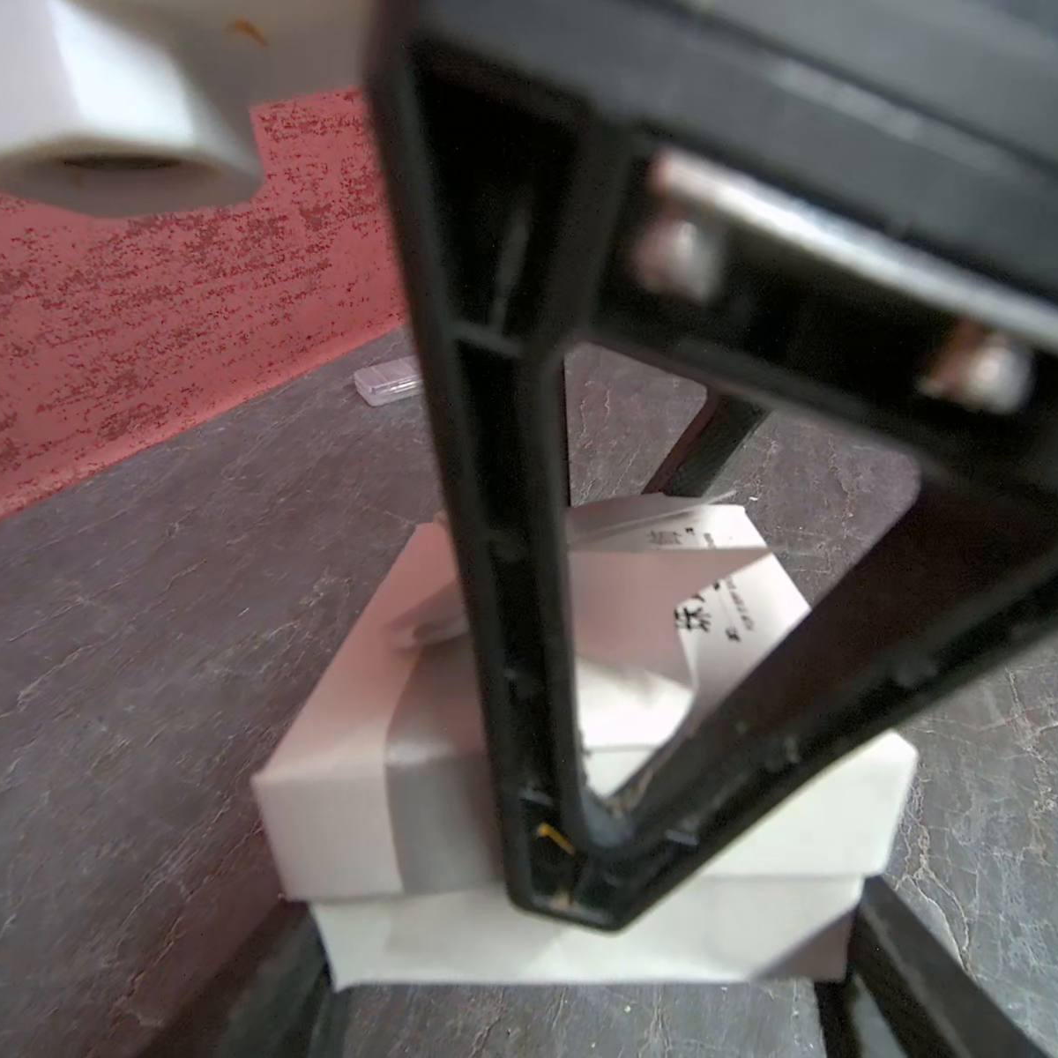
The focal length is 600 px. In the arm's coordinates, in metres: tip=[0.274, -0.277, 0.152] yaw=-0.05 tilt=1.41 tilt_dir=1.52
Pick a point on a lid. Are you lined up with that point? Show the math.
Lid: pixel (363, 778)
Spot straight below the gripper: below the picture
Offset right in the picture ≈ -0.025 m
Offset up in the picture ≈ -0.008 m (measured in the arm's xy plane; from this camera angle, the point appears above the landing spot)
Picture right, in the arm's axes = (cos(yaw), sin(yaw)) = (cos(-0.05), sin(-0.05)) = (0.999, -0.050)
Picture up, in the arm's axes = (-sin(yaw), cos(yaw)) = (0.050, 0.999)
Move = offset right × picture right + offset up × picture up = -0.025 × (0.999, -0.050) + (-0.008) × (0.050, 0.999) = (-0.025, -0.007) m
New position = tip + move = (0.274, -0.277) + (-0.025, -0.007) = (0.249, -0.284) m
Distance to move = √((-0.025)² + (-0.007)²) = 0.026 m
Lined up (within 0.02 m)? 0.026 ≥ 0.02, so no
